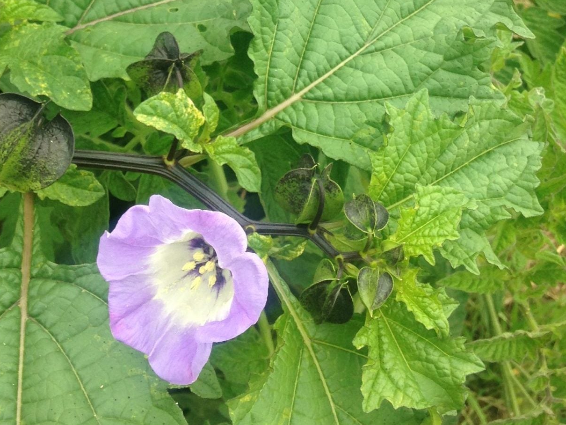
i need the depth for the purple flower 0.293 m
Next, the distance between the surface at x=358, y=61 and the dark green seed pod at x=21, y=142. 0.089 m
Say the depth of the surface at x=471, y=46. 0.316 m
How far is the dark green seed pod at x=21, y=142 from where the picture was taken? 0.285 m
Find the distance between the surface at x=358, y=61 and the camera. 0.324 m
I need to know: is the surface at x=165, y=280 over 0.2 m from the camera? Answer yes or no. Yes
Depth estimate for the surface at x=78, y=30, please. 0.336 m
